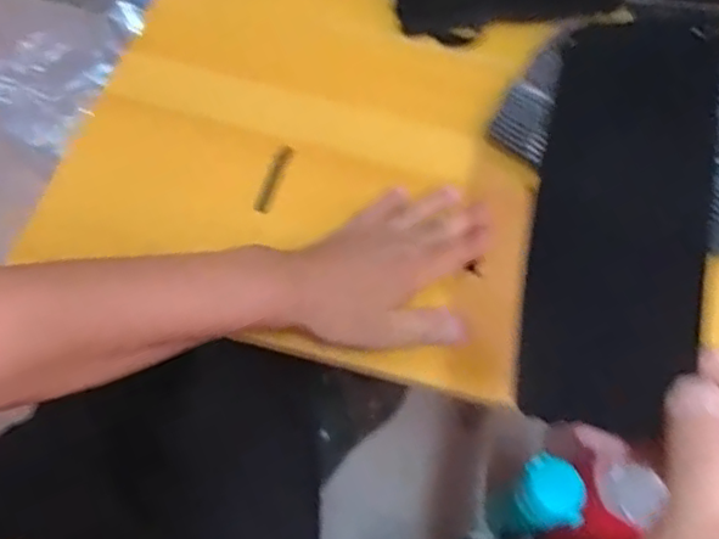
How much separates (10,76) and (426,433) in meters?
0.76

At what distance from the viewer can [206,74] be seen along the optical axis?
592mm

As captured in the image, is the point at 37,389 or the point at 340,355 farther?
the point at 340,355

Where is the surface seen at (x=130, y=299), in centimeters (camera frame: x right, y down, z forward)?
(-12.8, 1.6, 40.5)

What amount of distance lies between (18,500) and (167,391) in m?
0.14

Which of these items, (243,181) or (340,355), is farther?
(243,181)

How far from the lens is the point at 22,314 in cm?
36.9

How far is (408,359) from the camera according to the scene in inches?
19.67

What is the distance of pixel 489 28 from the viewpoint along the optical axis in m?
0.62

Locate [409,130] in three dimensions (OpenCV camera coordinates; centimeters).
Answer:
(4.2, -11.7, 59.3)

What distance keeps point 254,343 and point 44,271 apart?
153 mm

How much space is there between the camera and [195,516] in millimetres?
593

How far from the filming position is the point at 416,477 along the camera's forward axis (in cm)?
92.8

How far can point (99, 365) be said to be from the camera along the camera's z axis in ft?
1.31

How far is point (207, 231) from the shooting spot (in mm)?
544

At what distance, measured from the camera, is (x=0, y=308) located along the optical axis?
0.36 meters

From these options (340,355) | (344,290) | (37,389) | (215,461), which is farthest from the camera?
(215,461)

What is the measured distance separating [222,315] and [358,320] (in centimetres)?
8.5

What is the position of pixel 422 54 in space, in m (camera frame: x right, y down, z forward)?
(0.056, -0.192, 0.622)

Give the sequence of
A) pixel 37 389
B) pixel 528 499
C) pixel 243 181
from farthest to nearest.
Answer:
pixel 528 499
pixel 243 181
pixel 37 389

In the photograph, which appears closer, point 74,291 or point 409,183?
point 74,291

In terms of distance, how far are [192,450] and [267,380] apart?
0.09 m

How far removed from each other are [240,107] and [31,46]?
61.6 cm
